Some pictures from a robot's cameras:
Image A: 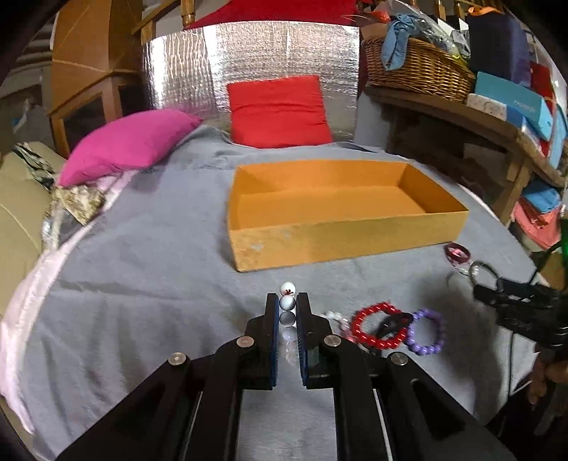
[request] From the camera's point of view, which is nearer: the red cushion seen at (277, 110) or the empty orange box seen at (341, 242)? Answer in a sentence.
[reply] Between the red cushion seen at (277, 110) and the empty orange box seen at (341, 242), the one more in the foreground is the empty orange box.
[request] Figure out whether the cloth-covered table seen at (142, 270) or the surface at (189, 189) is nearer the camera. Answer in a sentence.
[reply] From the camera's viewpoint, the closer of the surface at (189, 189) and the cloth-covered table seen at (142, 270) is the cloth-covered table seen at (142, 270).
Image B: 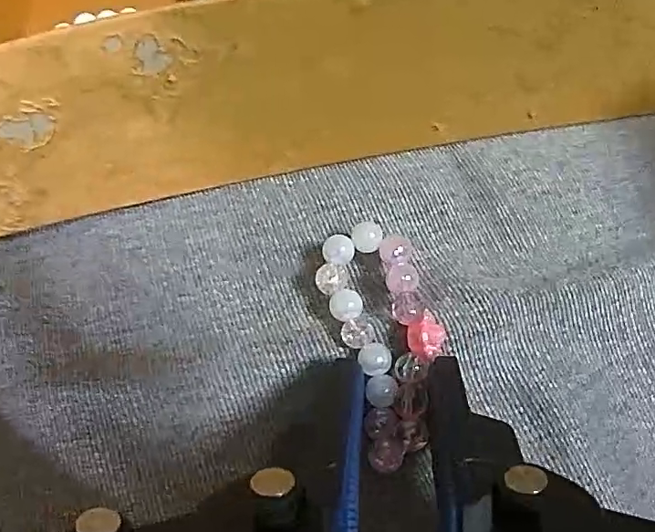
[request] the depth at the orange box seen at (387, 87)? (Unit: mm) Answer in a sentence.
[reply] The orange box seen at (387, 87) is at a depth of 141 millimeters.
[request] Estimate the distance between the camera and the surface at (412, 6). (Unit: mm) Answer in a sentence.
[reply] The photo places the surface at (412, 6) at a depth of 120 millimeters.
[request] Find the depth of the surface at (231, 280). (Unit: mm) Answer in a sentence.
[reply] The distance from the camera to the surface at (231, 280) is 143 millimeters.
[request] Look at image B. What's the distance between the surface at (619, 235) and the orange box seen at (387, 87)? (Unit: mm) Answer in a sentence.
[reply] In the real scene, the surface at (619, 235) and the orange box seen at (387, 87) are separated by 84 millimeters, point to point.
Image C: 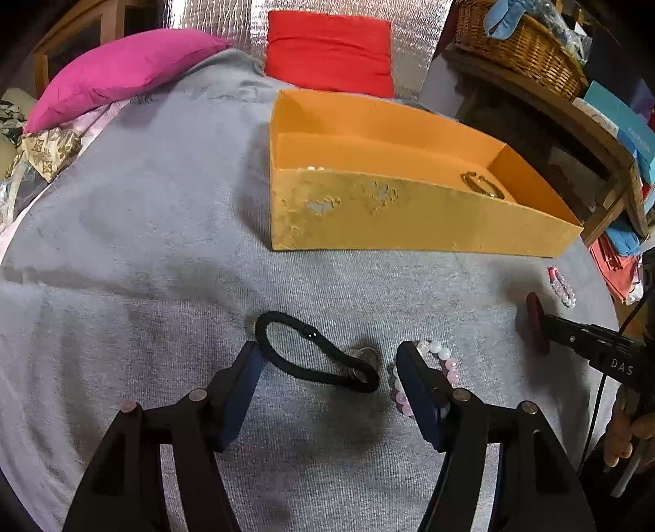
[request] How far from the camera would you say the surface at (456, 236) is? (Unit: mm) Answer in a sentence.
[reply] Looking through the camera, the surface at (456, 236) is about 174 millimeters away.
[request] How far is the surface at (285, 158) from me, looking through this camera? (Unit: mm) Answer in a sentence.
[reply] From where the picture was taken, the surface at (285, 158) is about 230 millimeters away.
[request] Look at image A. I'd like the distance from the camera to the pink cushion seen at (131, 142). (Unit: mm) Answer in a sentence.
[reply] The z-distance from the camera to the pink cushion seen at (131, 142) is 364 millimeters.
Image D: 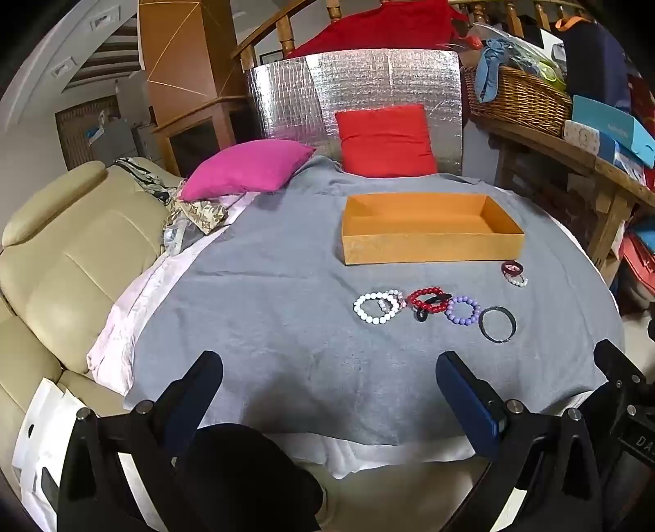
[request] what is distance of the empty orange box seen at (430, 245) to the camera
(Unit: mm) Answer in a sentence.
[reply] The empty orange box seen at (430, 245) lies at roughly 415 millimeters from the camera.
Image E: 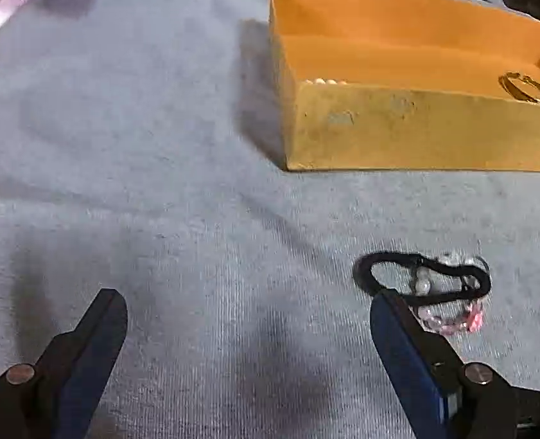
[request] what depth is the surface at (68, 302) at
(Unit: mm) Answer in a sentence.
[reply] The surface at (68, 302) is at a depth of 173 millimeters.
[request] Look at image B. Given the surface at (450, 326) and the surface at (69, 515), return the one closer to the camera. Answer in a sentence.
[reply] Between the surface at (450, 326) and the surface at (69, 515), the one closer to the camera is the surface at (69, 515).
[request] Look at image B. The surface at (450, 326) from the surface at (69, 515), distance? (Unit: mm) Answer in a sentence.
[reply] The 3D distance between the surface at (450, 326) and the surface at (69, 515) comes to 104 millimeters.
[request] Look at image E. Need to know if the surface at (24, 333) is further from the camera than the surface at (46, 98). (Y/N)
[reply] N
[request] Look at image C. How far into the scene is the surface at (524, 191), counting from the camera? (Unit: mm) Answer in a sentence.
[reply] From where the picture was taken, the surface at (524, 191) is about 276 millimeters away.
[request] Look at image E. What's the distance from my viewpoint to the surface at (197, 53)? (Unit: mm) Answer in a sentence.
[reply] Seen from the camera, the surface at (197, 53) lies at a depth of 337 millimeters.
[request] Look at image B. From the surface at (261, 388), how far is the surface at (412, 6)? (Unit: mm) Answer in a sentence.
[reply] Between the surface at (261, 388) and the surface at (412, 6), the distance is 96 millimeters.
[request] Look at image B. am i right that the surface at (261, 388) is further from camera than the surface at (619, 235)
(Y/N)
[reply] N
